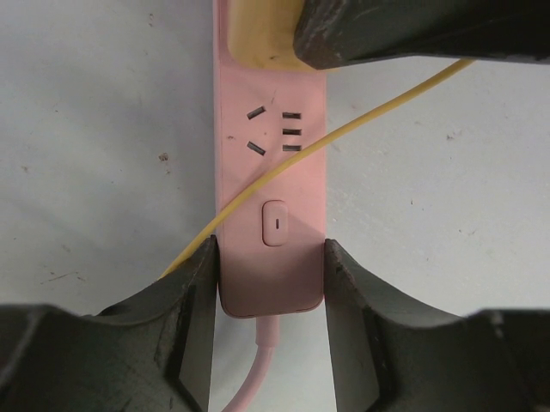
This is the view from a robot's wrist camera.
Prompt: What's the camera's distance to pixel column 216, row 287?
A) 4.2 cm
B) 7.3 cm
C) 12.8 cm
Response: C)

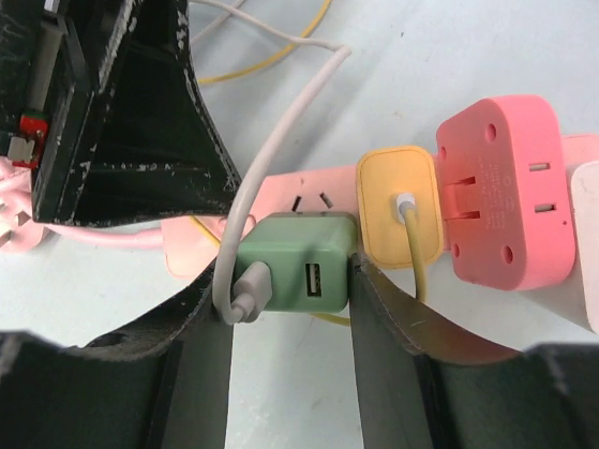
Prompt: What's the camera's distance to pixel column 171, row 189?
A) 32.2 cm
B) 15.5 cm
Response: B)

